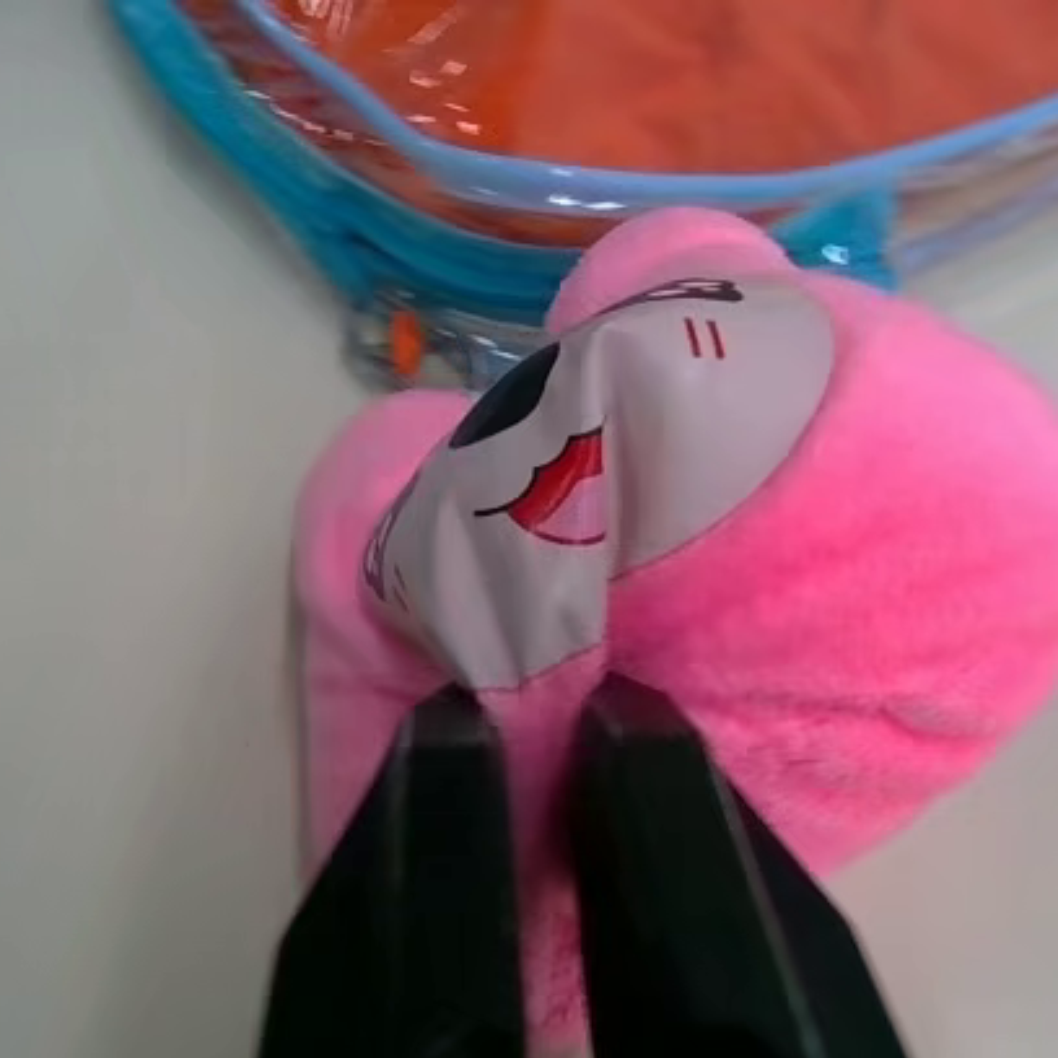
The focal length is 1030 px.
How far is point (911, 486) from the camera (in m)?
0.09
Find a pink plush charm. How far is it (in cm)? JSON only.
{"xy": [771, 499], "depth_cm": 8.7}
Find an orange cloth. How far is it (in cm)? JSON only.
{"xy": [805, 76], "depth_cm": 18.6}
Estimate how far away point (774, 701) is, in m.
0.09
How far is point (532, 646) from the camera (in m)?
0.09
